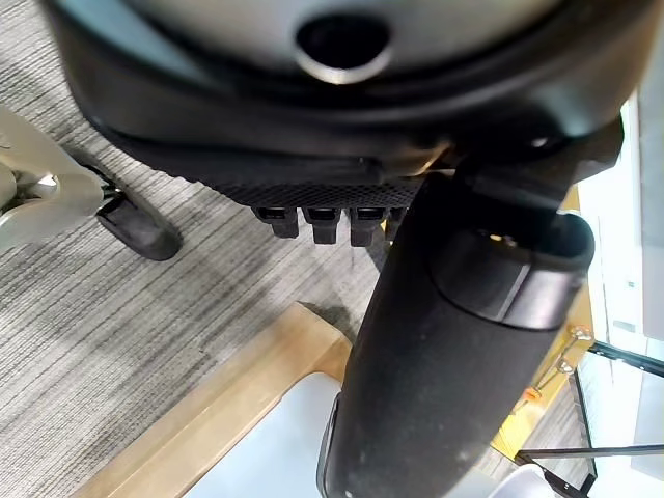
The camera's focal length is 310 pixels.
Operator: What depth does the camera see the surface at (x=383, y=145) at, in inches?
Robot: approximately 2.2 in
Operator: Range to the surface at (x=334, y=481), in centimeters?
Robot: approximately 9.9 cm
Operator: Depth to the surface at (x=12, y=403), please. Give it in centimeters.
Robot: approximately 45.4 cm
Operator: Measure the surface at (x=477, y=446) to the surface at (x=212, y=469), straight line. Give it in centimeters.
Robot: approximately 46.4 cm
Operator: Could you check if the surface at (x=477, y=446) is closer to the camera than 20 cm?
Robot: yes
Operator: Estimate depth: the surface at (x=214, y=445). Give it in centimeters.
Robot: approximately 44.7 cm
